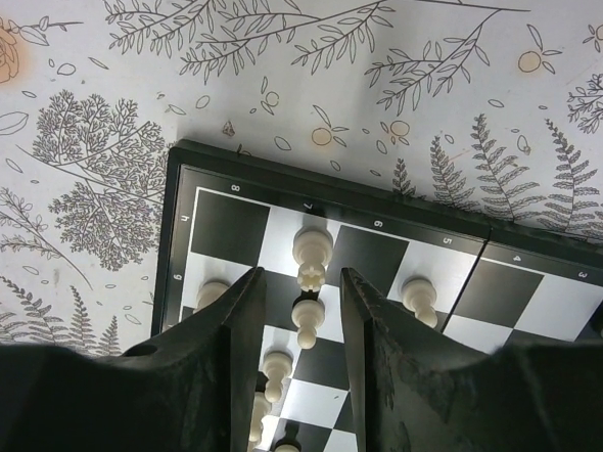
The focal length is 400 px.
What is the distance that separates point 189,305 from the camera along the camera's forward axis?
19.9cm

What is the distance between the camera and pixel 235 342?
96mm

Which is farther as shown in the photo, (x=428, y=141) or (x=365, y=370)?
(x=428, y=141)

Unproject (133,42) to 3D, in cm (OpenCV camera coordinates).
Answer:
(-6.9, -7.6, 16.4)

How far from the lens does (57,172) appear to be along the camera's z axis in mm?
191

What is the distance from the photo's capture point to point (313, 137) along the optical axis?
6.94 inches

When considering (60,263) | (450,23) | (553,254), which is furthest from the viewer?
(60,263)

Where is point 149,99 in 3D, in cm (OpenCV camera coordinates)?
(-6.6, -5.5, 17.4)

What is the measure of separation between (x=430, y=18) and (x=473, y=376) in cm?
15.1

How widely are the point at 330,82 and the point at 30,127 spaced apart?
0.138 m

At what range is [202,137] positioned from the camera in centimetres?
17.9

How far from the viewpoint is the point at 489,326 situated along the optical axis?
0.193 metres

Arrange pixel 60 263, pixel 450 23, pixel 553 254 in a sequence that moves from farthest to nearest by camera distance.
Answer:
1. pixel 60 263
2. pixel 553 254
3. pixel 450 23

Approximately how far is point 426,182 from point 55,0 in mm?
172

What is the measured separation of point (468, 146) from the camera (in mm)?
174

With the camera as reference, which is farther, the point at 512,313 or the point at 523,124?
the point at 512,313

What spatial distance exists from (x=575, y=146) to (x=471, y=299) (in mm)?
80

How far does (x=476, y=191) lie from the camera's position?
7.16 inches

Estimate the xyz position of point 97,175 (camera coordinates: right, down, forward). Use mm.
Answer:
(-97, -24, 190)

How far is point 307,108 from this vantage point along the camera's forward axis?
0.171m

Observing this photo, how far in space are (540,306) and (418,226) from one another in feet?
0.241

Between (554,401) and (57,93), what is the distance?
0.674 ft
